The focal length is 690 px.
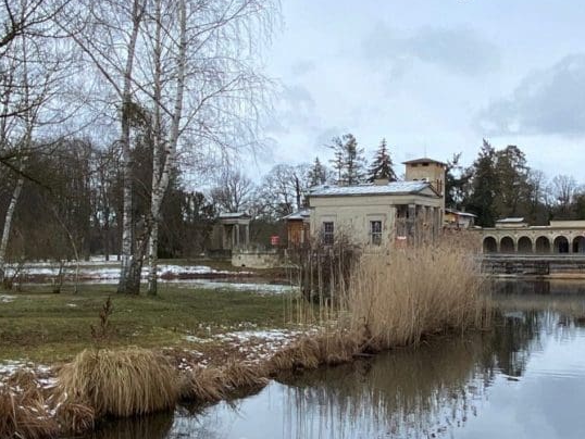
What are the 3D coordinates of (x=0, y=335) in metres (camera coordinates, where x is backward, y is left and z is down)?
(-9.54, 3.80, 1.54)

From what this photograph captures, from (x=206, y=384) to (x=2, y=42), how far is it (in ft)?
18.1

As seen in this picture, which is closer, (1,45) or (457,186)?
(1,45)

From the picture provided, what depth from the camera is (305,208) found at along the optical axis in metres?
54.4

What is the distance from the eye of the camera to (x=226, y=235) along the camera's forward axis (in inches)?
1799

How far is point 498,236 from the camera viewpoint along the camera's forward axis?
179 ft

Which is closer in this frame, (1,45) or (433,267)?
(1,45)

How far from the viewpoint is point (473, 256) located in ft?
55.4

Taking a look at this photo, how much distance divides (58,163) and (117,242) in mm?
35784

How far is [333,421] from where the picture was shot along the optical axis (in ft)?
26.2

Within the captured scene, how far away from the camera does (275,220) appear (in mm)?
49354

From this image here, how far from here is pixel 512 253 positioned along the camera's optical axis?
50471mm

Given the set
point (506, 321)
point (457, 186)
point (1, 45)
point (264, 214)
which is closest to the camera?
point (1, 45)

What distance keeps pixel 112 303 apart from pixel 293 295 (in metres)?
5.80

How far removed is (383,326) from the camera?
42.9 ft

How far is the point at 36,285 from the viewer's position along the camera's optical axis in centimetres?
2020

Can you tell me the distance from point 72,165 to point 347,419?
13.0 metres

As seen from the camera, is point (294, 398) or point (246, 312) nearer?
point (294, 398)

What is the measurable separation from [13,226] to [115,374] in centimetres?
1522

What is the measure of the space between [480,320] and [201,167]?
749 centimetres

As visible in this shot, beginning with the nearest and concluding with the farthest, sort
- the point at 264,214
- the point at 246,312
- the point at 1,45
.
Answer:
the point at 1,45 < the point at 246,312 < the point at 264,214

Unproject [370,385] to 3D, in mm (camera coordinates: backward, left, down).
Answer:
(-9934, -1152, 2446)

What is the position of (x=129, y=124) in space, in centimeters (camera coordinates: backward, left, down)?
(-1538, 343, -202)
